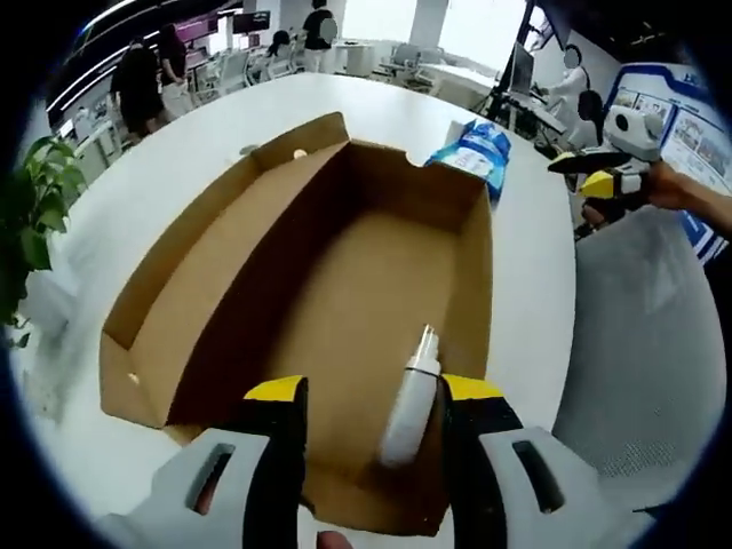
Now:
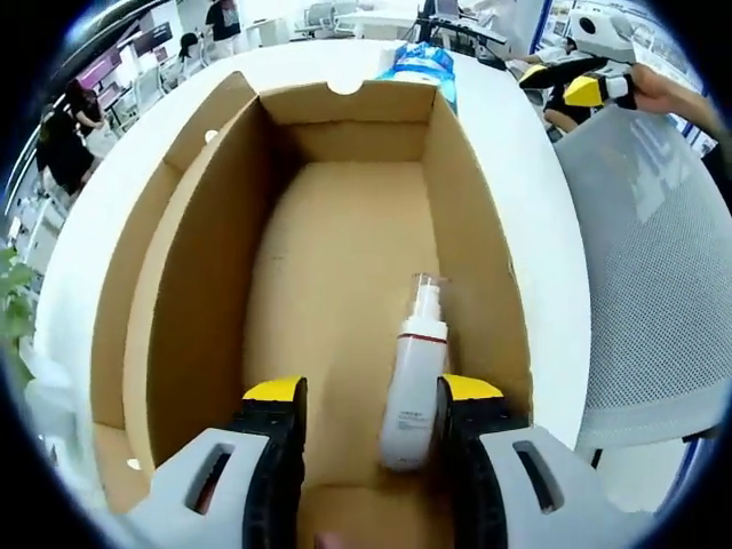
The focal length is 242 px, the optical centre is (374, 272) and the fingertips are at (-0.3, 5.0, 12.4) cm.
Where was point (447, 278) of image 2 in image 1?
[449, 334]
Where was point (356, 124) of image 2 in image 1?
[417, 189]
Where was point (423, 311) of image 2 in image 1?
[425, 352]
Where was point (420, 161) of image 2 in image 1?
[457, 236]
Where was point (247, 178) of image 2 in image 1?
[323, 205]
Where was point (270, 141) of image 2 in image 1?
[345, 177]
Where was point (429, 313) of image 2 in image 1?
[429, 355]
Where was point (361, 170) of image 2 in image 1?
[412, 227]
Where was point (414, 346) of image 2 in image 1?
[415, 378]
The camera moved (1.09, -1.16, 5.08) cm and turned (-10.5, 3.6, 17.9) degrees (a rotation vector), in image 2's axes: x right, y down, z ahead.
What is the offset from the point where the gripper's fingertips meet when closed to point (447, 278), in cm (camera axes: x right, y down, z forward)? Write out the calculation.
In image 1: (449, 334)
Lens distortion: too large to triangulate
Depth ≈ 16.4 cm
Right of the camera ≈ 5.1 cm
Down from the camera ≈ 0.4 cm
From the fingertips = (right, down, depth) − fingertips = (5.1, 0.4, 16.4) − (-0.3, 5.0, 12.4) = (5.4, -4.6, 4.0) cm
Would the fingertips close on that exact spot? no
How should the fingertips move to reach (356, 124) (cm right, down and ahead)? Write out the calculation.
In image 1: (417, 189)
Lens distortion: too large to triangulate
Depth ≈ 18.4 cm
Right of the camera ≈ -1.6 cm
Down from the camera ≈ -13.0 cm
From the fingertips = (right, down, depth) − fingertips = (-1.6, -13.0, 18.4) − (-0.3, 5.0, 12.4) = (-1.3, -18.0, 6.0) cm
Would the fingertips close on that exact spot? no
